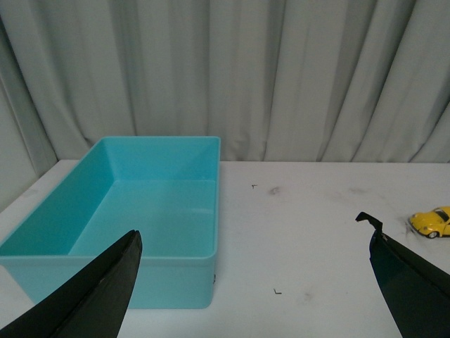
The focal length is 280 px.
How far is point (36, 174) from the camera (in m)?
0.61
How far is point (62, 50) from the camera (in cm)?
53.7
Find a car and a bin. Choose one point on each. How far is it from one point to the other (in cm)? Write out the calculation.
Car: at (432, 222), depth ~ 46.3 cm
Bin: at (176, 282), depth ~ 32.0 cm
Offset across the image ~ 40.5 cm
Depth offset = 46.3 - 32.0 = 14.3 cm
Straight-line distance = sqrt(offset across the image**2 + depth offset**2) = sqrt(40.5**2 + 14.3**2) = 43.0 cm
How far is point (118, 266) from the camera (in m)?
0.08
